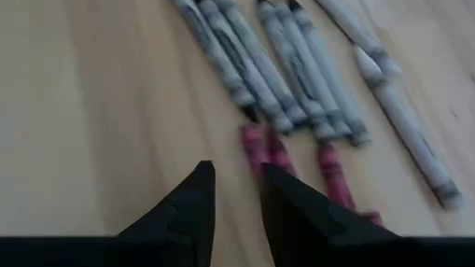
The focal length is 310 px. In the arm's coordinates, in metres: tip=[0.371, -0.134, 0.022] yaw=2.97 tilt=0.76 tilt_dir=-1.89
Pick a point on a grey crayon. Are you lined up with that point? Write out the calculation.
Grey crayon: at (401, 117)
Spot straight below the gripper: (228, 187)
Error right in the picture ≈ 0.086 m
Error up in the picture ≈ 0.035 m
Picture right, in the arm's axes = (cos(yaw), sin(yaw)) = (cos(2.97), sin(2.97)) = (-0.985, 0.171)
Picture up, in the arm's axes = (-sin(yaw), cos(yaw)) = (-0.171, -0.985)
Move = error right × picture right + error up × picture up = 0.086 × (-0.985, 0.171) + 0.035 × (-0.171, -0.985) = (-0.091, -0.020) m
Target = tip + move = (0.371, -0.134) + (-0.091, -0.020) = (0.280, -0.154) m
Distance to move = √((-0.091)² + (-0.020)²) = 0.093 m
Lined up (within 0.02 m)? 0.093 ≥ 0.02, so no
